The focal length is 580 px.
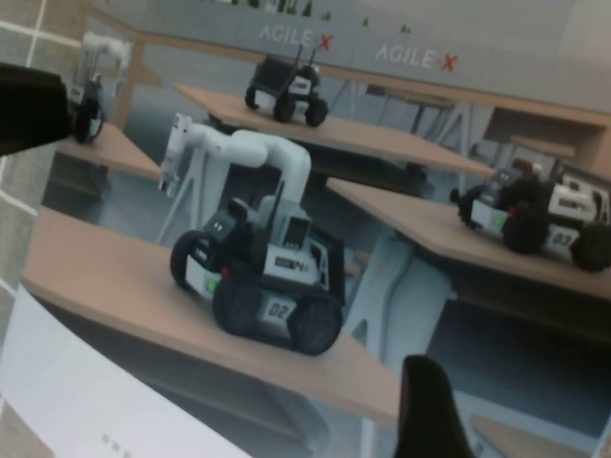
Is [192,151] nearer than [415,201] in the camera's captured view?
No

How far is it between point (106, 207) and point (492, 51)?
0.458 ft

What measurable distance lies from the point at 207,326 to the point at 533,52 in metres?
0.12

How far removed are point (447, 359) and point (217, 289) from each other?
0.07 m

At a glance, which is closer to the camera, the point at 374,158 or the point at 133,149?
the point at 374,158

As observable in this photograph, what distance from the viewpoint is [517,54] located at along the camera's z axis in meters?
0.13

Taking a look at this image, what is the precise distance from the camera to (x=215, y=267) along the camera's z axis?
17.6 centimetres

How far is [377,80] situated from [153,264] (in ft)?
0.31

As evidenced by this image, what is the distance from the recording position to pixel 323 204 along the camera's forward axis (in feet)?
0.52

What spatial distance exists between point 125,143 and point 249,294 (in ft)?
0.26

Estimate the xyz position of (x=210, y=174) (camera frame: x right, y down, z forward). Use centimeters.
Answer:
(-2.9, -2.1, 18.0)

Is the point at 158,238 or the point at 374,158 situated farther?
the point at 158,238

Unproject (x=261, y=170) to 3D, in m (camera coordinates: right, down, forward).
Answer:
(-0.012, -0.021, 0.170)

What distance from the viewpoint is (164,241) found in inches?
7.52

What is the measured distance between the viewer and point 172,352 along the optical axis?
18.5cm

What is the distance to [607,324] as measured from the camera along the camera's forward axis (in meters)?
0.12

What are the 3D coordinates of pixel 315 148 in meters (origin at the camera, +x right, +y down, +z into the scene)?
(0.003, -0.026, 0.161)

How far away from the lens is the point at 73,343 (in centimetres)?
21.1

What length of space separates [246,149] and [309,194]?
0.085ft

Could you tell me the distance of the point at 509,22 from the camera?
13.4 centimetres

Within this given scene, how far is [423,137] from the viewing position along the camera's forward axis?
0.14 metres
